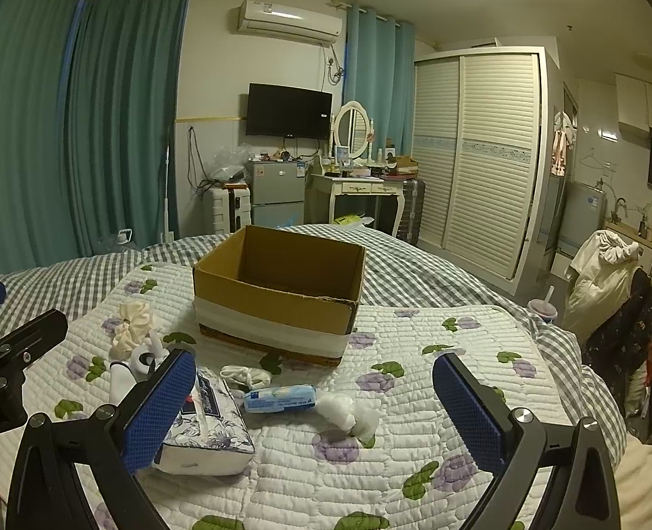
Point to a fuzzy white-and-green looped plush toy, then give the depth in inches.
not in frame
Is an open cardboard box in the frame? Yes or no?
yes
Where in the image can you see a quilt?
(x=408, y=422)
Locate a cream scrunchie with one point.
(x=131, y=329)
Point to a small white cloth, then give the depth in inches.
(x=247, y=376), 12.1 inches
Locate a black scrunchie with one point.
not in the image
